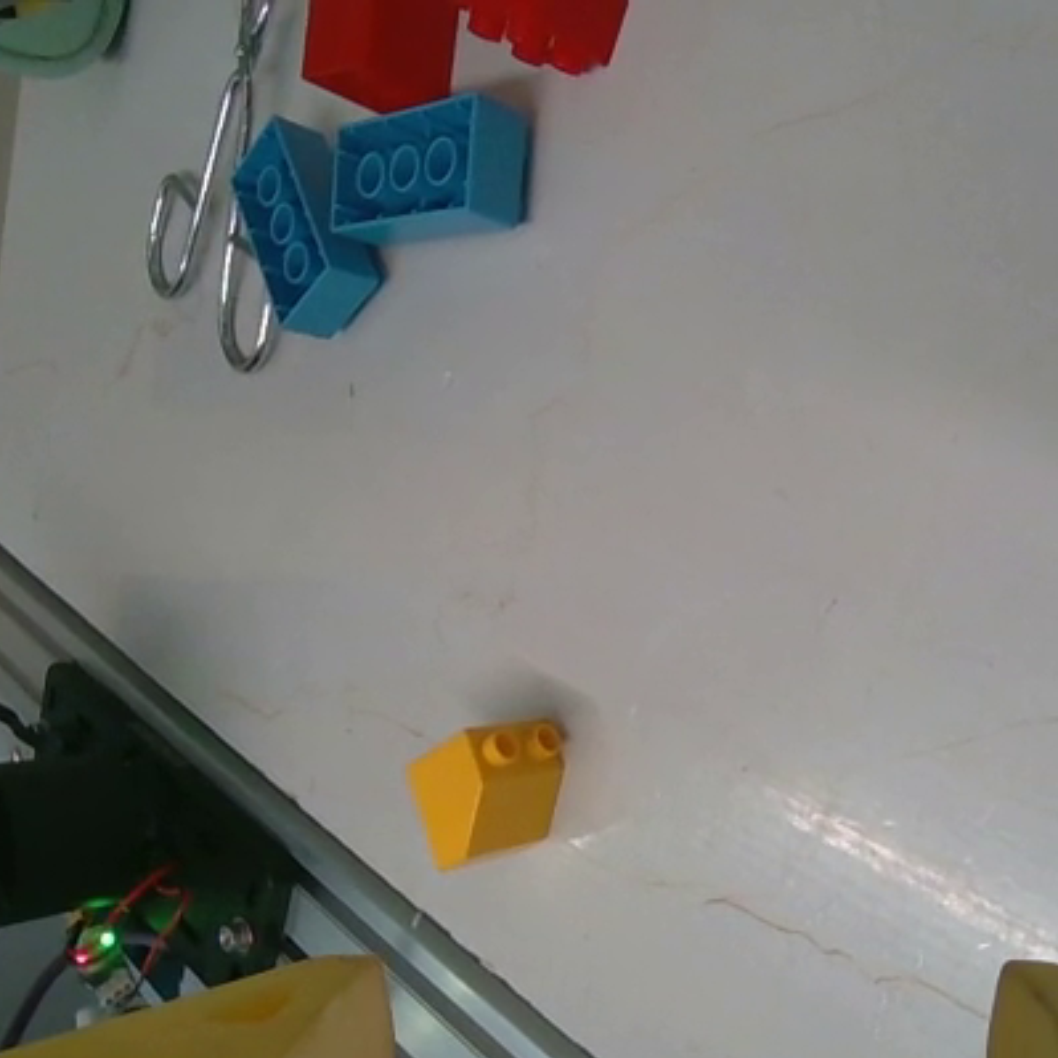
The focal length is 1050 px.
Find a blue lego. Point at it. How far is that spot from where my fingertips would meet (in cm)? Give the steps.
Where the fingertips would meet: at (691, 1009), depth ≈ 9.4 cm
Blue lego: at (436, 171), depth ≈ 29.6 cm
Ahead = object depth − fingertip depth = 29.6 − 9.4 = 20.2 cm
Right of the fingertips ≈ -7.0 cm
Down from the fingertips ≈ -16.6 cm
Total distance = √(ahead² + right² + down²) = √(20.2² + (-7.0)² + (-16.6)²) = 27.1 cm
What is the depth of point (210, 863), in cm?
40.2
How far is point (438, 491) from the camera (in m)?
0.328
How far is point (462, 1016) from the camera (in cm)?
32.9
